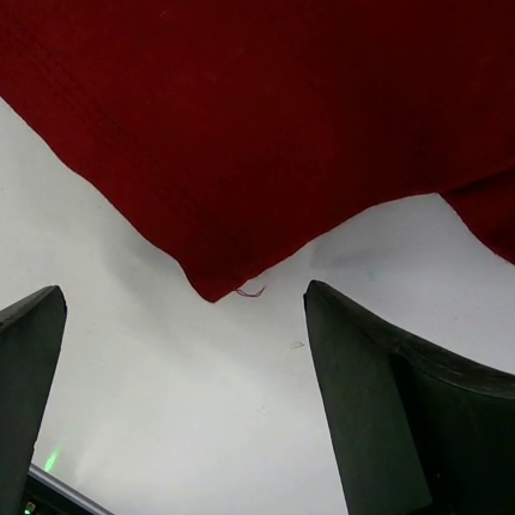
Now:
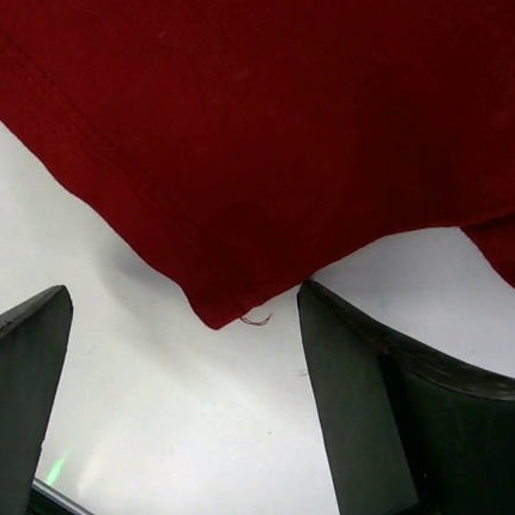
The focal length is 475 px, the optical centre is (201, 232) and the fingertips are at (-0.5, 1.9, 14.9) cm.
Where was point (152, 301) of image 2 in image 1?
[150, 276]
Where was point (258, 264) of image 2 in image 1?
[253, 235]
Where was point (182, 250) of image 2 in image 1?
[180, 224]
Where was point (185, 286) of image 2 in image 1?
[182, 261]
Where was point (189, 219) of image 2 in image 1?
[187, 193]
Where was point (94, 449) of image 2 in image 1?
[91, 432]
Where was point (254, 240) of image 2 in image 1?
[249, 212]
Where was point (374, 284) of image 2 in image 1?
[361, 253]
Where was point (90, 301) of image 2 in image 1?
[89, 279]
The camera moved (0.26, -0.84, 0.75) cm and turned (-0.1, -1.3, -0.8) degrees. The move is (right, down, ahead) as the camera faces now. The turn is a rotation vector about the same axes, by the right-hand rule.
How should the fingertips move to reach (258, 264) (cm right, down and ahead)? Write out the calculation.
In image 1: (253, 235)
Lens distortion: small
With the camera's turn undone = (253, 235) rotated by (0.1, 1.3, 0.8) degrees = (264, 235)
Disparity in y = 235 - 264 = -29 px
Pixels from centre = 235 - 232 = 3 px
Depth = (focal length * move down - pixels from centre * move ahead) / disparity = (475 * (-0.84) - 3 * 0.75) / (-29) = (-399 - 2.25) / (-29) = -401.25 / (-29) = 13.8 cm
Right of the camera = (x - centre x) * depth / focal length = (258 - 201) * 13.8 / 475 = 1.7 cm
Down from the camera = (y - centre y) * depth / focal length = (264 - 232) * 13.8 / 475 = 0.9 cm
From the fingertips = (right, down, depth) - fingertips = (1.7, 0.9, 13.8) - (-0.5, 1.9, 14.9) = (2.2, -1.0, -1.1) cm
Would closing now pinch that exact spot? maybe
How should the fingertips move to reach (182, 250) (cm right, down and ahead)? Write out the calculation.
In image 1: (180, 224)
Lens distortion: small
With the camera's turn undone = (180, 224) rotated by (0.1, 1.3, 0.8) degrees = (191, 223)
Disparity in y = 223 - 250 = -27 px
Pixels from centre = 223 - 232 = -9 px
Depth = (focal length * move down - pixels from centre * move ahead) / disparity = (475 * (-0.84) - (-9) * 0.75) / (-27) = (-399 - (-6.75)) / (-27) = -392.25 / (-27) = 14.5 cm
Right of the camera = (x - centre x) * depth / focal length = (182 - 201) * 14.5 / 475 = -0.6 cm
Down from the camera = (y - centre y) * depth / focal length = (250 - 232) * 14.5 / 475 = 0.5 cm
From the fingertips = (right, down, depth) - fingertips = (-0.6, 0.5, 14.5) - (-0.5, 1.9, 14.9) = (-0.1, -1.4, -0.4) cm
Would closing now pinch that exact spot? maybe
